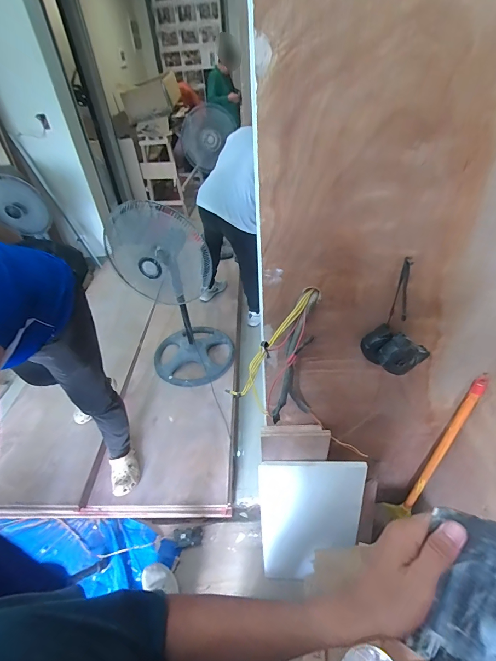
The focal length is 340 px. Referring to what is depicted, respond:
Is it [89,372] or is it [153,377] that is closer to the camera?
[89,372]

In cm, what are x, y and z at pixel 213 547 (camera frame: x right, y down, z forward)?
(-14.6, 92.3, 140.7)

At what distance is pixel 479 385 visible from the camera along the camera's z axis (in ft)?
2.862

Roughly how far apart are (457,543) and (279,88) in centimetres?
56.1

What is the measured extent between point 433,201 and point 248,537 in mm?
1431

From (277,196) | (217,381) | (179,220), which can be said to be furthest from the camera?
(217,381)

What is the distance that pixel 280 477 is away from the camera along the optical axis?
1.065m

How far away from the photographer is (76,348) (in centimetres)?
103.8

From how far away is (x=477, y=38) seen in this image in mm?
445

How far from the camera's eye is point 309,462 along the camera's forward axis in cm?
102.2

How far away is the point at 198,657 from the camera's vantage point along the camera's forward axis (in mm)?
312

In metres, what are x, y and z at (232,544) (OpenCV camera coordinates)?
(-0.065, 0.915, 1.413)

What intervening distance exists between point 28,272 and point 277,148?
2.398 feet

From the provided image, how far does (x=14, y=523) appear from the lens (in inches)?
56.45

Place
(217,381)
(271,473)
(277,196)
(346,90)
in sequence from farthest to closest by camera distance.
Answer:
(217,381) > (271,473) > (277,196) > (346,90)

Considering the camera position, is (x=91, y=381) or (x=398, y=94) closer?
(x=398, y=94)

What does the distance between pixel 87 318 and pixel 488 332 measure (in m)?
1.104

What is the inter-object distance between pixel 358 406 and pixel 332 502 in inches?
13.28

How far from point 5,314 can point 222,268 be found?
1.973 metres

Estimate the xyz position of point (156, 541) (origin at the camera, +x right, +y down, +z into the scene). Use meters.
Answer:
(-0.381, 0.886, 1.380)

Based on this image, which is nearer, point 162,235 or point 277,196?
point 277,196

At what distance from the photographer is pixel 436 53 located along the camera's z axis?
1.490 ft

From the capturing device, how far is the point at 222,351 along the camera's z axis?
2.044 metres
